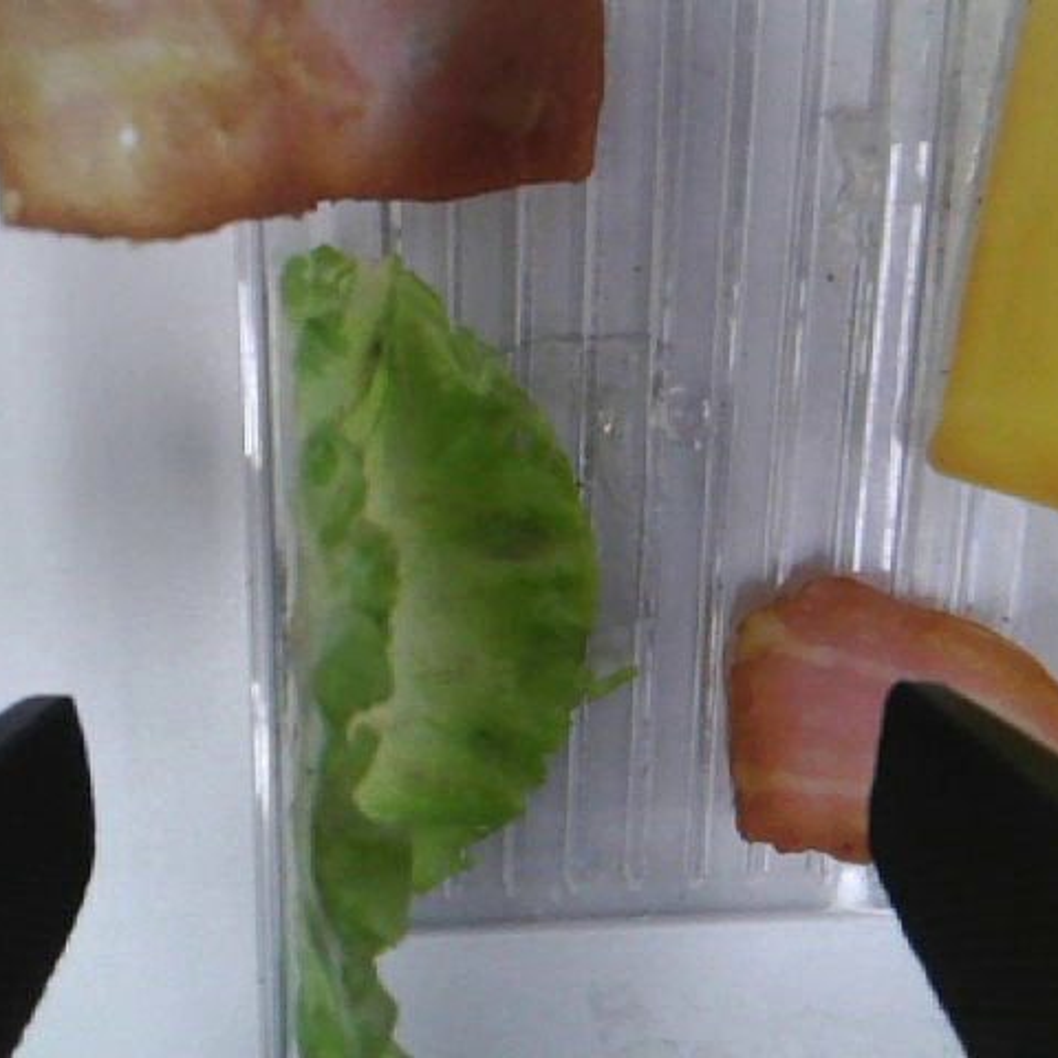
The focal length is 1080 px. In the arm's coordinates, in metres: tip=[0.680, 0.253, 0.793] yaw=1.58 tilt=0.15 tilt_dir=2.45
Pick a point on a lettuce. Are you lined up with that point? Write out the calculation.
Lettuce: pixel (448, 549)
Going straight down, the gripper lands at: (441, 592)
Error right in the picture ≈ 0.001 m
Error up in the picture ≈ 0.007 m
Picture right, in the arm's axes = (cos(yaw), sin(yaw)) = (cos(1.58), sin(1.58)) = (-0.009, 1.000)
Picture up, in the arm's axes = (-sin(yaw), cos(yaw)) = (-1.000, -0.009)
Move = error right × picture right + error up × picture up = 0.001 × (-0.009, 1.000) + 0.007 × (-1.000, -0.009) = (-0.007, 0.001) m
Target = tip + move = (0.680, 0.253) + (-0.007, 0.001) = (0.673, 0.254) m
Distance to move = √((-0.007)² + 0.001²) = 0.007 m
Lined up (within 0.02 m)? 0.007 < 0.02, so yes
